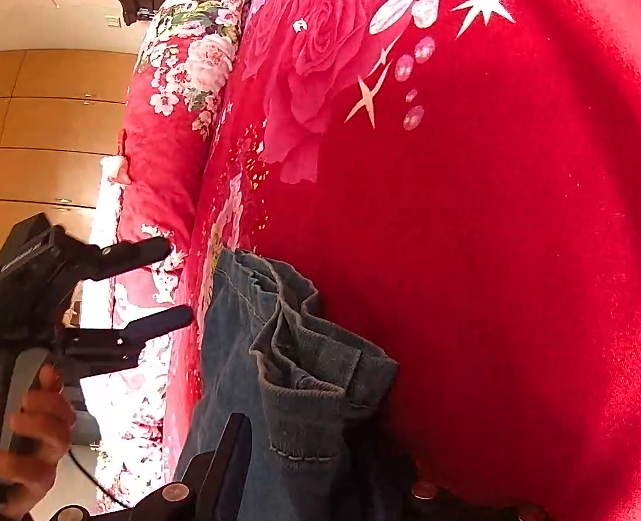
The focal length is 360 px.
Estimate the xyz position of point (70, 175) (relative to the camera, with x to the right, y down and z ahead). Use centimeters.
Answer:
(-192.1, -77.5, 229.8)

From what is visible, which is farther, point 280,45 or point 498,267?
point 280,45

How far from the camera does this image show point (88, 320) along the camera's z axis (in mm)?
695

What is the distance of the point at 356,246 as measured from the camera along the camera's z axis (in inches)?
5.45

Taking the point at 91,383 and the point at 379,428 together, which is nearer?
the point at 379,428

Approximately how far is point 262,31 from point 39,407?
1.740ft

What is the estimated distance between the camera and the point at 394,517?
62mm

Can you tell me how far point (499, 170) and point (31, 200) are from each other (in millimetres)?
3155

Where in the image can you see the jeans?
(291, 396)

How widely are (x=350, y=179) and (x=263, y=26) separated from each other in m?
0.452

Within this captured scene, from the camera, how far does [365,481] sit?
3.16 inches

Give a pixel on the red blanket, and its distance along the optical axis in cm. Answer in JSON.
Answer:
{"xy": [555, 278], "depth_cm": 6.6}

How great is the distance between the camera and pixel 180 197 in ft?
2.172

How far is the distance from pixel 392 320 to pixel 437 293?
0.021 meters

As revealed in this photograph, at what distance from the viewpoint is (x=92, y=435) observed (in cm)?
264.6

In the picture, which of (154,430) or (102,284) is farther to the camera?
(154,430)

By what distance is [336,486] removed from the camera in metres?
0.083

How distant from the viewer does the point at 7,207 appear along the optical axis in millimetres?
2070

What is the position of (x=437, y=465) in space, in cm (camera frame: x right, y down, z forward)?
(3.3, 5.5, 8.4)
